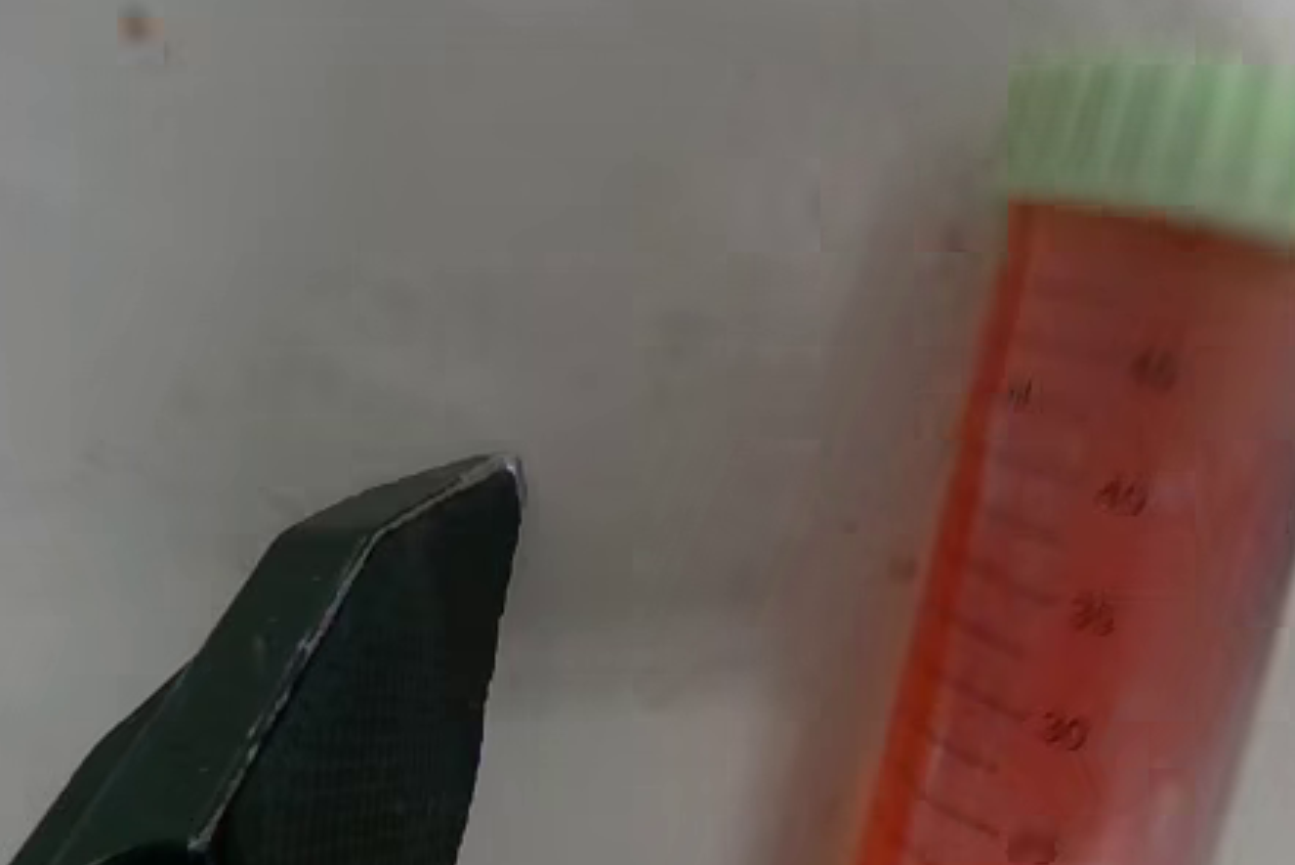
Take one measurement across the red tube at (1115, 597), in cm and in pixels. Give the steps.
True span: about 3.0 cm
Edges: (928, 558), (1275, 631)
Span in the image = sqrt((1275 - 928)^2 + (631 - 558)^2) = 355 px
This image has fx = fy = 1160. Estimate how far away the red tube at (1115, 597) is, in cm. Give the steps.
Distance from the camera = focal length * true span / span in the image = 1160 * 3.0 / 355 = 9.8 cm
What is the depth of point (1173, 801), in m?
0.094
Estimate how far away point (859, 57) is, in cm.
10.3
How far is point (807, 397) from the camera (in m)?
0.107
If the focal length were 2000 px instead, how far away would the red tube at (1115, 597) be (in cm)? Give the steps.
Distance from the camera = focal length * true span / span in the image = 2000 * 3.0 / 355 = 16.9 cm
